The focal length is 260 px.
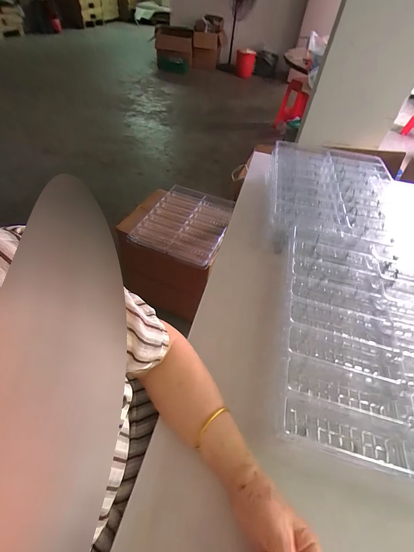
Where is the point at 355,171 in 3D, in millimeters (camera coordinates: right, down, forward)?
(445, -312, 768)

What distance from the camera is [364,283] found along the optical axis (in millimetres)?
502

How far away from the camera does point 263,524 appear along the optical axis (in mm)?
283

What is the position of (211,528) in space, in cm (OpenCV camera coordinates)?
(0.6, 32.8, 33.4)

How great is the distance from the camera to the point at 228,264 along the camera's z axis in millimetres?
656

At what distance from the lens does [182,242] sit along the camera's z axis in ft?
3.395

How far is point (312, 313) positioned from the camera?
0.451 m

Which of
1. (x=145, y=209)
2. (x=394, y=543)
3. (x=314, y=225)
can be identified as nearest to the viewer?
(x=394, y=543)

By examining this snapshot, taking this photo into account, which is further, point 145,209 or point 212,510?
point 145,209

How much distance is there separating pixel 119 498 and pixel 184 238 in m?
0.829

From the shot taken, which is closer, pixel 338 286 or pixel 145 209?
pixel 338 286

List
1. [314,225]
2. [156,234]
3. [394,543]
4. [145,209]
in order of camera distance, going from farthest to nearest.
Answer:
[145,209] → [156,234] → [314,225] → [394,543]

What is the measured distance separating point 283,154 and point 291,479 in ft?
2.642

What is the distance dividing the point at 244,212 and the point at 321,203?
0.679 feet

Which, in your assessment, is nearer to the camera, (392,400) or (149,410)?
(392,400)

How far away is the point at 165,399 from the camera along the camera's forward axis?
1.271ft

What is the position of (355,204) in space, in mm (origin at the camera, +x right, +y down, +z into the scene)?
(379, -183, 657)

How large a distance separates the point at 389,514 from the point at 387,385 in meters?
0.165

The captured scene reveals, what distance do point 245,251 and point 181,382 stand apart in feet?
1.243

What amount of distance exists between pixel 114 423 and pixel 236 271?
1.409 feet

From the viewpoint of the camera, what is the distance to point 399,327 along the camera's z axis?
44.5 centimetres

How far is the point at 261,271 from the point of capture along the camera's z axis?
1.967 ft

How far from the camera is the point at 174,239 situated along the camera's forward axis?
103.8 centimetres
